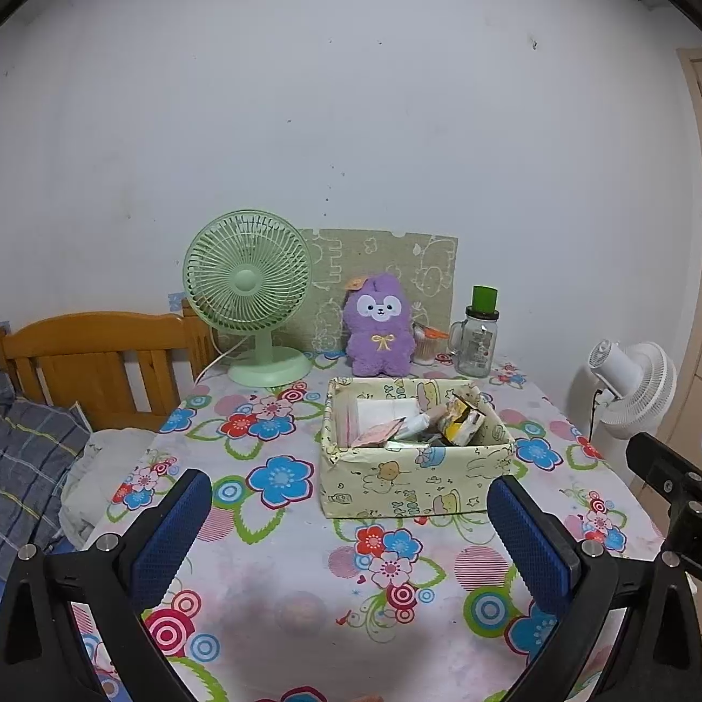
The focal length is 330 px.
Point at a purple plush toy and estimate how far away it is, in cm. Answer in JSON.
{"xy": [380, 329], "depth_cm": 65.3}
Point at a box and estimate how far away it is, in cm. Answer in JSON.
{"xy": [413, 476], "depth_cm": 30.7}
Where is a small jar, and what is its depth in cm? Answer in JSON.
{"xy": [430, 345], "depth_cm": 71.1}
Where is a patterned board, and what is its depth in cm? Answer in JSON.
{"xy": [390, 264], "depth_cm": 71.9}
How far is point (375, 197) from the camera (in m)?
0.651
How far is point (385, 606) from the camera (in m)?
0.245
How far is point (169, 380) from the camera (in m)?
0.783
